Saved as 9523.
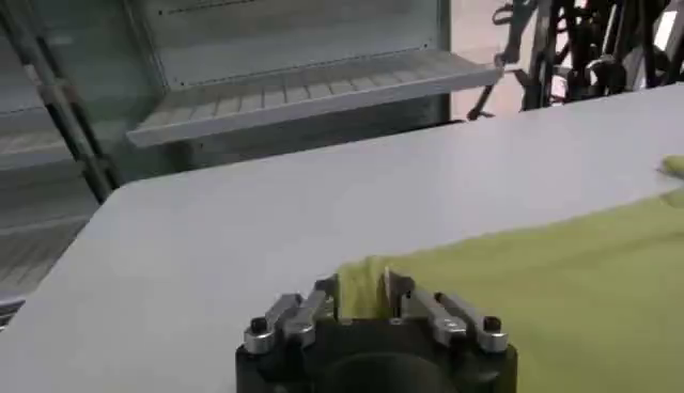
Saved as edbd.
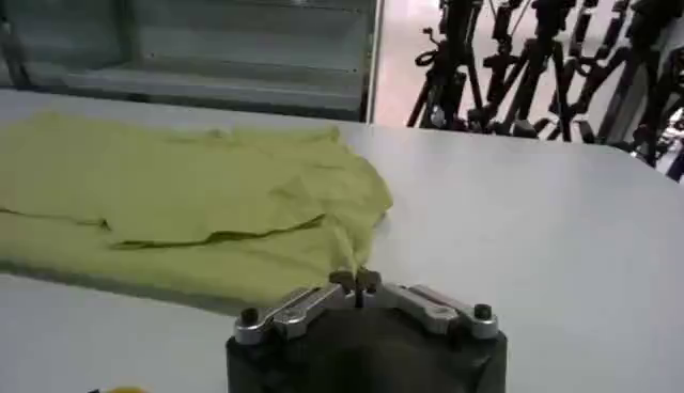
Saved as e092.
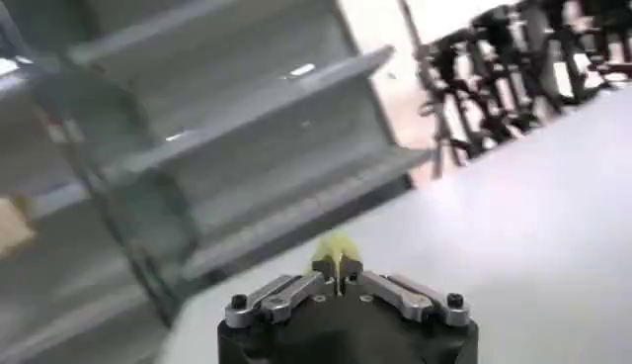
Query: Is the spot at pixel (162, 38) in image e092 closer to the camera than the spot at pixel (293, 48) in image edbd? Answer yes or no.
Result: Yes.
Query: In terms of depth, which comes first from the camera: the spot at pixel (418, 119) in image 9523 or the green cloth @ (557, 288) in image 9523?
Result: green cloth @ (557, 288) in image 9523
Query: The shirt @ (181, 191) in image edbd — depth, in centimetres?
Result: 33.5
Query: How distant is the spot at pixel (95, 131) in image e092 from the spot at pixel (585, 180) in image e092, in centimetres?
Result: 109.1
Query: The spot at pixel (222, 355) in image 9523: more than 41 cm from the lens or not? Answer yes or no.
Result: No.
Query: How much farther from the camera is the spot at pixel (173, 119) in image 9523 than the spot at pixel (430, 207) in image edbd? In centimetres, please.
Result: 46.1
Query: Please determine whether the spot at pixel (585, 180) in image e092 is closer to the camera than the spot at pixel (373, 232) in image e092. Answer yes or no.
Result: Yes.
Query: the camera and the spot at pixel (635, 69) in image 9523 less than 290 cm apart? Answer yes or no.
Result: Yes.
